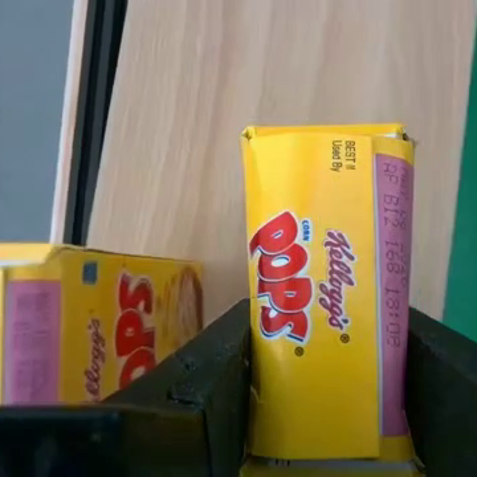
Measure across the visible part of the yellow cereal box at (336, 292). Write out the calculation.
Actual size ≈ 3.0 cm
Opposite edges: (251, 292), (407, 292)
Apparent size = 407 − 251 = 156 px
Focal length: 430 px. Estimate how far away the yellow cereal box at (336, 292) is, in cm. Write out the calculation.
Distance = focal length × actual size ÷ apparent size = 430 × 3.0 ÷ 156 = 8.3 cm
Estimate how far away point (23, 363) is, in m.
0.108
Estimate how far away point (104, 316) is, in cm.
13.3
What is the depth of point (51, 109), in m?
1.192
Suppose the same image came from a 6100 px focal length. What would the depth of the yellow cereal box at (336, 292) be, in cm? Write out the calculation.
Distance = focal length × actual size ÷ apparent size = 6100 × 3.0 ÷ 156 = 117.3 cm
